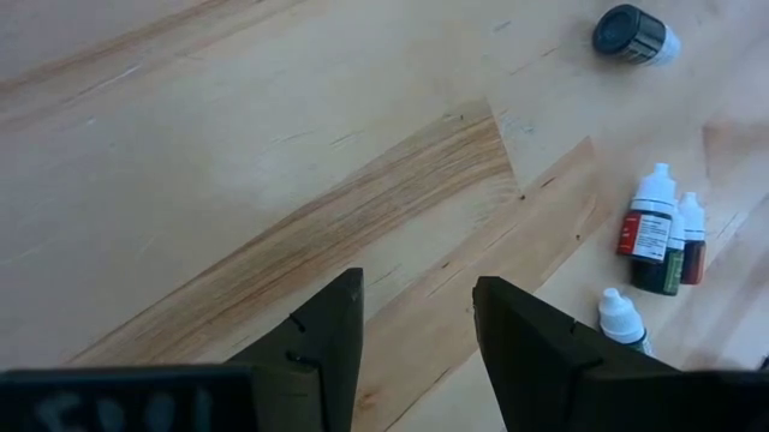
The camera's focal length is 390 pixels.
Question: Scrolling through this picture from its lower end, which of the red-labelled bottle at x=644, y=233 or the white cap at x=623, y=329 do you come across first?
Answer: the white cap

Question: Sorting the image centre and the red-labelled bottle at x=644, y=233 by x ascending, which comes first, the centre or the object?
Answer: the centre

